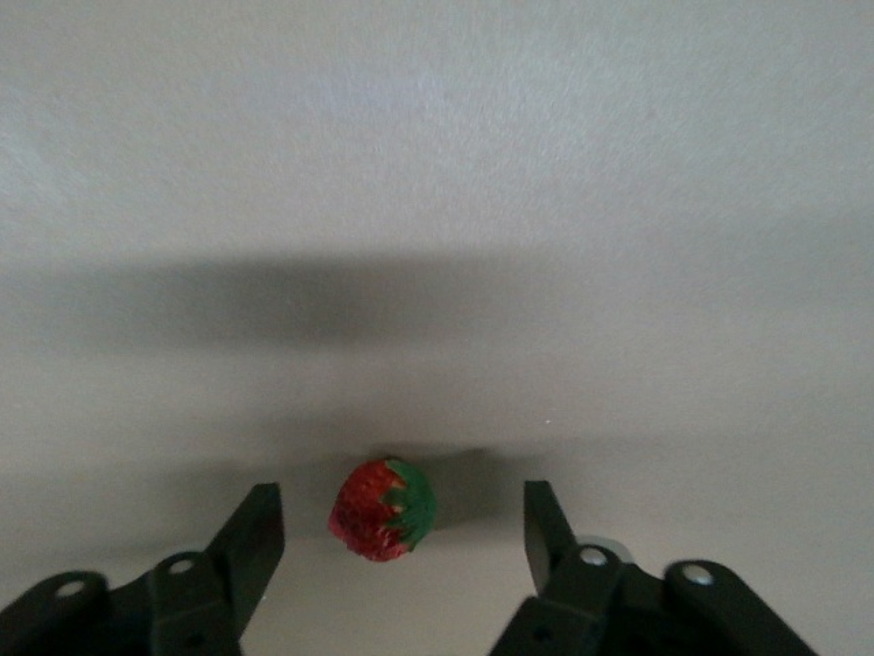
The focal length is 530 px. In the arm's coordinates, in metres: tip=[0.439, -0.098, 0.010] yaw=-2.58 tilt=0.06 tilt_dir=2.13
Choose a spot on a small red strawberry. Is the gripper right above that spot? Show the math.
Small red strawberry: pixel (384, 511)
Where the gripper would land: (405, 522)
Error right in the picture ~ -0.005 m
Error up in the picture ~ 0.008 m
Picture right, in the arm's axes = (cos(yaw), sin(yaw)) = (cos(-2.58), sin(-2.58)) = (-0.846, -0.533)
Picture up, in the arm's axes = (-sin(yaw), cos(yaw)) = (0.533, -0.846)
Move = error right * picture right + error up * picture up = -0.005 * (-0.846, -0.533) + 0.008 * (0.533, -0.846) = (0.008, -0.004) m
Goal = tip + move = (0.439, -0.098) + (0.008, -0.004) = (0.447, -0.102) m
Length of the move = sqrt(0.008**2 + (-0.004)**2) = 0.009 m
Lined up (within 0.02 m)? 0.009 < 0.02, so yes
